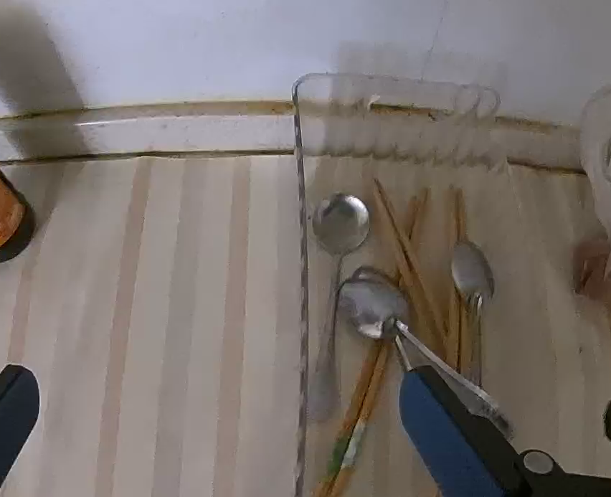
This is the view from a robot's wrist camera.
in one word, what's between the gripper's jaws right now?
nothing

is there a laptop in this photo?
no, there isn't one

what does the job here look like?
it looks like sorting or picking up spoons and chopsticks in a clear tray.

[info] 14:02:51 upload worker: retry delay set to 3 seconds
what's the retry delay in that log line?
3 seconds

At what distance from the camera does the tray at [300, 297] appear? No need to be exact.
290 mm

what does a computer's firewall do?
it filters network traffic to block unwanted connections.

